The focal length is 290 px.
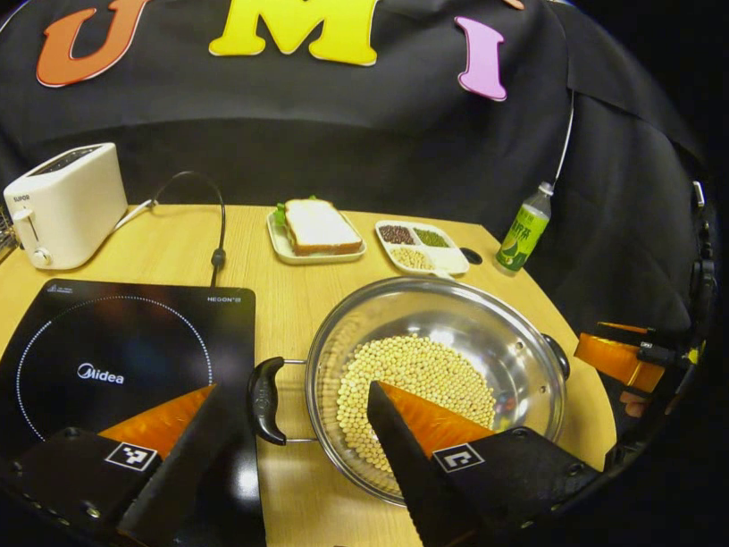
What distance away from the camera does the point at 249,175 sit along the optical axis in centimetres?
53.1

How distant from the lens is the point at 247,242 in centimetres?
40.6

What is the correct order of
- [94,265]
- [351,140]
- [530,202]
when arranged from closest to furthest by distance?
[94,265]
[530,202]
[351,140]

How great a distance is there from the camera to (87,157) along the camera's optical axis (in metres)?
0.229

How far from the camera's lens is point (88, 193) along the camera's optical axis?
24.5cm

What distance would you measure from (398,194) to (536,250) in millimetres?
581

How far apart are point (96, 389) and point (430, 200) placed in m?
0.756

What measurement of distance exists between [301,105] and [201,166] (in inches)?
9.96

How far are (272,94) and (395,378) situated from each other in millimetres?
582

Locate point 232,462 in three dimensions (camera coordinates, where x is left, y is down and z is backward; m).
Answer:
(0.075, 0.140, -0.130)

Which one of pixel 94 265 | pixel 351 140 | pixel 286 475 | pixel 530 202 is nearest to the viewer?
pixel 286 475

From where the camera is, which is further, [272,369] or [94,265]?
[94,265]

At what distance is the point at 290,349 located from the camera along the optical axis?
0.275 metres

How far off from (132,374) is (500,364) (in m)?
0.359

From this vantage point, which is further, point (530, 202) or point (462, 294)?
point (530, 202)

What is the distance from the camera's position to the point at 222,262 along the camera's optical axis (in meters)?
0.343

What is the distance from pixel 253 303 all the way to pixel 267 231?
0.222 metres

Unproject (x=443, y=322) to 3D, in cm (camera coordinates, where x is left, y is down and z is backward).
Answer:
(-9.1, 6.1, -31.0)

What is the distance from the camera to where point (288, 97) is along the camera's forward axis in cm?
45.3

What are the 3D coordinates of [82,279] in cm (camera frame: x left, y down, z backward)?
(37.4, 1.2, -24.4)

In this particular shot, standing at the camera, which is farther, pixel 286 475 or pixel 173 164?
pixel 173 164

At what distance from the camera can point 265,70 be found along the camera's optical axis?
15.77 inches

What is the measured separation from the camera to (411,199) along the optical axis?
68.8 centimetres
